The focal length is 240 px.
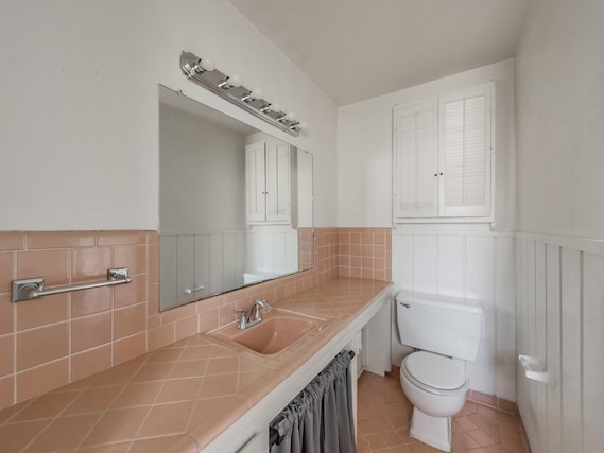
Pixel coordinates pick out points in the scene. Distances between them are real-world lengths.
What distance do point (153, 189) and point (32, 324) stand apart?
52 cm

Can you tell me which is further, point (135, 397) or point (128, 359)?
point (128, 359)

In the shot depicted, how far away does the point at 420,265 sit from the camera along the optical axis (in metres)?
1.96

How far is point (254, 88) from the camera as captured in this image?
54.0 inches

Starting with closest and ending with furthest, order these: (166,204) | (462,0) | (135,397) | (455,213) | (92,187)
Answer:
(135,397)
(92,187)
(166,204)
(462,0)
(455,213)

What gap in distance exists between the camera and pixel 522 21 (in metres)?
1.36

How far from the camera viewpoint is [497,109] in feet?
5.57

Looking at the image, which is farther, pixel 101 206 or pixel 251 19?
pixel 251 19

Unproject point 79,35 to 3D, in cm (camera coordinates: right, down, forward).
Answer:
(-70, -60, 76)

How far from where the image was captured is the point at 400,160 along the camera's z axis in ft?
6.64

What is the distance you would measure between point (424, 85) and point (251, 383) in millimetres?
2339

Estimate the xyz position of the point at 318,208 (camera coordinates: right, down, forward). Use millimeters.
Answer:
(147, -156, 2065)

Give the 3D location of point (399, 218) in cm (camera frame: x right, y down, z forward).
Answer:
(83, -7, 203)

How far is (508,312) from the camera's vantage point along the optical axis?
167 cm

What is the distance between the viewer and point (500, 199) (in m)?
1.69

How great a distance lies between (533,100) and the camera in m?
1.23

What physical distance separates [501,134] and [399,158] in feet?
2.24

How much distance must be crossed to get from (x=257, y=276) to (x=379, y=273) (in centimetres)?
117

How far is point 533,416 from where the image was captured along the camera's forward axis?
1.23m

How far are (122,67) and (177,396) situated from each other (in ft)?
3.55

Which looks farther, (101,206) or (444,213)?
(444,213)

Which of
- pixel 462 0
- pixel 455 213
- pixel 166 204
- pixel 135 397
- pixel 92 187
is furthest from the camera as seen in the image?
pixel 455 213

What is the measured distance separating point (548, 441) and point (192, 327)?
1.57 meters
